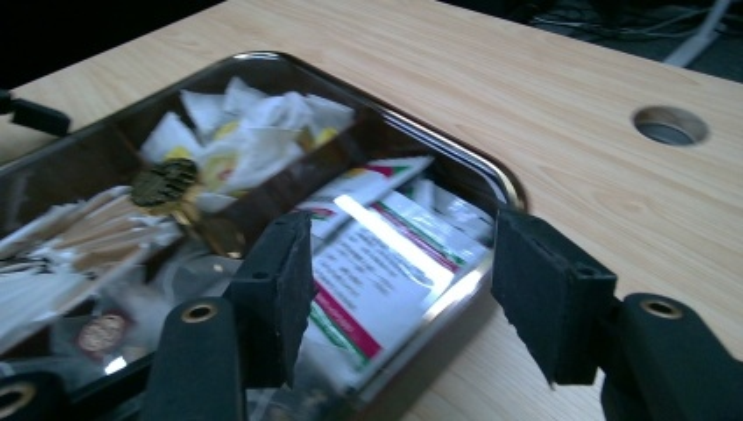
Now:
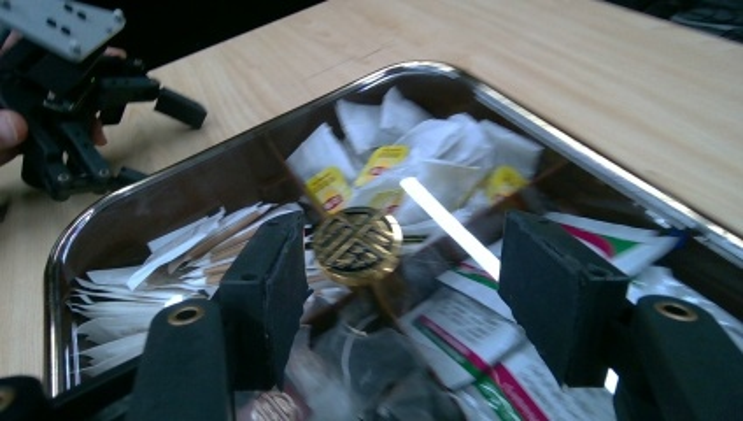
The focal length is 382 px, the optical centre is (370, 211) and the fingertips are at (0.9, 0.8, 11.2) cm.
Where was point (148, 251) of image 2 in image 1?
out of view
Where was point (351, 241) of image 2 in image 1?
[162, 183]
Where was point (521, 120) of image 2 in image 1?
[338, 89]
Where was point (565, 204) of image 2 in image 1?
[378, 153]
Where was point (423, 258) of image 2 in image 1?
[250, 202]
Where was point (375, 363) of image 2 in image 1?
[200, 281]
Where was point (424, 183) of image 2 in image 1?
[254, 146]
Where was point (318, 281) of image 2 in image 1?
[153, 231]
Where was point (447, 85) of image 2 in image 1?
[281, 70]
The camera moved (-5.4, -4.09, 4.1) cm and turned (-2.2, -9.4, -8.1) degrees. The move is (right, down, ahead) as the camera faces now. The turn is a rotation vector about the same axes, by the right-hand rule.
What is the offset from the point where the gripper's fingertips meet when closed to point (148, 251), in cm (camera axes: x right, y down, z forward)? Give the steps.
Same point in image 1: out of view, so can't triangulate
Estimated depth ≈ 23.3 cm
Right of the camera ≈ -13.7 cm
Down from the camera ≈ 2.5 cm
Offset = (right, down, depth) - fingertips = (-13.7, 2.5, 23.3) - (0.9, 0.8, 11.2) = (-14.6, 1.7, 12.1) cm
If I closed now, would that point be between the fingertips? no
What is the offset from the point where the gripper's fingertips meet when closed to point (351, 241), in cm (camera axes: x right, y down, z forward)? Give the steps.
Same point in image 1: (162, 183)
Lens distortion: small
Corrected for the turn = (162, 183) rotated by (2.2, 9.4, 8.1) degrees = (243, 148)
Shift in x = 243 - 351 = -108 px
Pixels from centre = 243 - 370 = -127 px
Depth = (focal length * move right - pixels from centre * move ahead) / shift = (382 * (-5.4) - (-127) * 4.1) / (-108) = (-2062.8 - (-520.7)) / (-108) = -1542.1 / (-108) = 14.3 cm
Right of the camera = (x - centre x) * depth / focal length = (351 - 370) * 14.3 / 382 = -0.7 cm
Down from the camera = (y - centre y) * depth / focal length = (241 - 211) * 14.3 / 382 = 1.1 cm
Offset = (right, down, depth) - fingertips = (-0.7, 1.1, 14.3) - (0.9, 0.8, 11.2) = (-1.6, 0.3, 3.1) cm
If I closed now, would that point be between the fingertips? no
